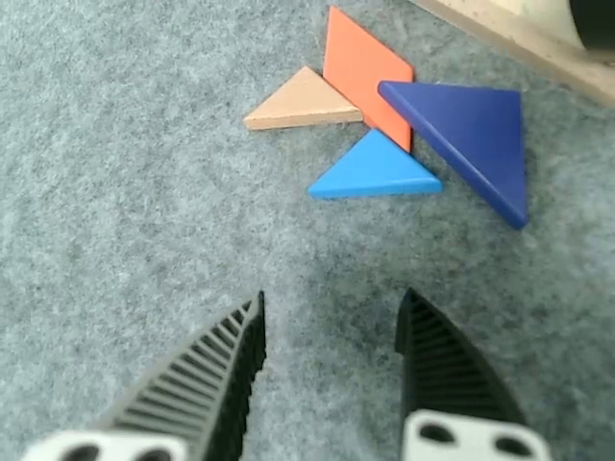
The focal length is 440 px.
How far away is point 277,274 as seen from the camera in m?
0.15

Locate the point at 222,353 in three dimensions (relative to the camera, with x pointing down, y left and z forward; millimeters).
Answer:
(28, 17, 97)

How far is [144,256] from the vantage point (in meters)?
0.17

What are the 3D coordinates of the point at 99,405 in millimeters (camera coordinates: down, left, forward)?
(66, 72, 161)

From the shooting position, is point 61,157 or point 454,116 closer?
point 454,116

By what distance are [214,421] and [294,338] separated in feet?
0.22

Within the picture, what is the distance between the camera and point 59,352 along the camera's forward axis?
171mm

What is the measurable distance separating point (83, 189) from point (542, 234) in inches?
6.89

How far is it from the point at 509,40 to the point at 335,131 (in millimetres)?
63

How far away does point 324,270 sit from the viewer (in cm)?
14.8

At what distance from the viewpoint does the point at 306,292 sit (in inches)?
5.82

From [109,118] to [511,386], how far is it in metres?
0.18

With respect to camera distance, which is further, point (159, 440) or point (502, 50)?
point (502, 50)

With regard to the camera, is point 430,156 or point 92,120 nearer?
point 430,156

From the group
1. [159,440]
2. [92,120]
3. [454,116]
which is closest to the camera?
[159,440]

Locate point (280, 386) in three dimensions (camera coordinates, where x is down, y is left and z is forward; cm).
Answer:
(5.2, 0.6, 14.2)

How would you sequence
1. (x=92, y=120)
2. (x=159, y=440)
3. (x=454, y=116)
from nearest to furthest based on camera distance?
(x=159, y=440), (x=454, y=116), (x=92, y=120)

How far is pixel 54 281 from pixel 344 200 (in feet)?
0.41

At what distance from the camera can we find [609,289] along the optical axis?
0.12 metres

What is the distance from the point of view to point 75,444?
0.229 ft

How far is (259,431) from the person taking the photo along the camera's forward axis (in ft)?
0.46

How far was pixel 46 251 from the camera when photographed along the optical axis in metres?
0.19

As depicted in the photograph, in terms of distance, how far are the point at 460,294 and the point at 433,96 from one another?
0.06 metres
